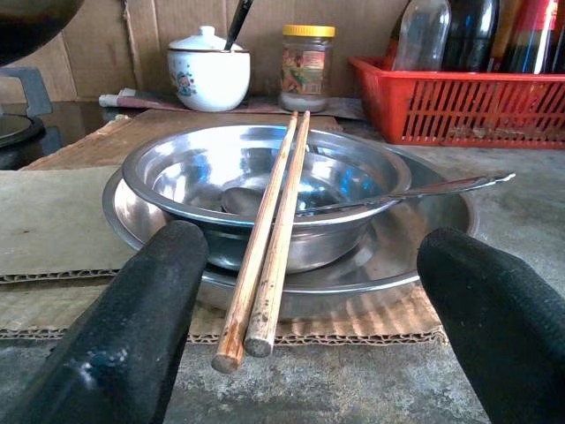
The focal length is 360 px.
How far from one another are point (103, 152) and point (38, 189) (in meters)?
0.11

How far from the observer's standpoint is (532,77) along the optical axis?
0.35m

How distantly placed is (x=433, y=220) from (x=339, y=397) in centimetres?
10.5

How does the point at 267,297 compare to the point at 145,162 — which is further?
the point at 145,162

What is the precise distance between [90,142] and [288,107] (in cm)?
26.6

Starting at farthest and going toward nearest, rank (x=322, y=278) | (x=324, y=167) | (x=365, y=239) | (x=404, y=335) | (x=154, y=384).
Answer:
(x=324, y=167)
(x=365, y=239)
(x=322, y=278)
(x=404, y=335)
(x=154, y=384)

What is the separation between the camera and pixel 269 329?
0.233 ft

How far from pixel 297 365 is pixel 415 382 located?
0.139ft

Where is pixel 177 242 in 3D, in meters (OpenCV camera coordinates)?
(-0.025, 0.008, 0.086)

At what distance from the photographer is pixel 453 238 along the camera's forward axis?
0.09 m

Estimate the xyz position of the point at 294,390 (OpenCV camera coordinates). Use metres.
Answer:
(0.004, 0.063, 0.125)

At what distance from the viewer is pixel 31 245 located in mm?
181

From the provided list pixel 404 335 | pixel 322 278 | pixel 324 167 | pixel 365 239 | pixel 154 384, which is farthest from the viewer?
pixel 324 167

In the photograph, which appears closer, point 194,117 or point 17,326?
point 17,326

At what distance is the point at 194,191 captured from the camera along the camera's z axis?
0.669ft

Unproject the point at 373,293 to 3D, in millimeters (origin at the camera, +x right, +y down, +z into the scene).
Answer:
(30, 28, 120)

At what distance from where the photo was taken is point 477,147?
405mm

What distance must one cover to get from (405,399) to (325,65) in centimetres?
45.2

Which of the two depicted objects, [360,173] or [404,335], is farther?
[360,173]

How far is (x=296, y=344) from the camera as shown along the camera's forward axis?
0.13 metres

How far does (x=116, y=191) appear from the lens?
0.542 ft

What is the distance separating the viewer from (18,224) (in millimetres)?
198

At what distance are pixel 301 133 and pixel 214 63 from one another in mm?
320
